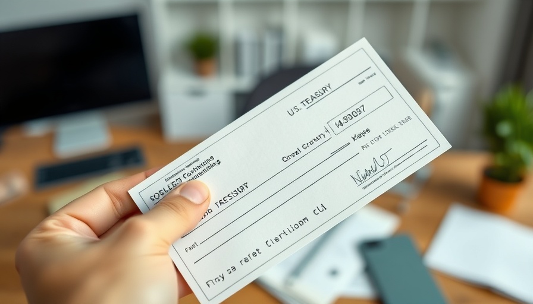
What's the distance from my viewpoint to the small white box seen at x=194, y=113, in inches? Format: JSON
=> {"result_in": 93.2}
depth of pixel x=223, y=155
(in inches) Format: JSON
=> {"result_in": 40.6}
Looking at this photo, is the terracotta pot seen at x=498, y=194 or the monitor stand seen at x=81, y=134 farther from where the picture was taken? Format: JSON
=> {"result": "monitor stand"}
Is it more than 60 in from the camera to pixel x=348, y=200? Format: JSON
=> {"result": false}
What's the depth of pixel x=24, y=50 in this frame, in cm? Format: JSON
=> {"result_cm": 182.4}
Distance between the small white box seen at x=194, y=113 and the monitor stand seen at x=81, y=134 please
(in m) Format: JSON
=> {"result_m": 0.470}
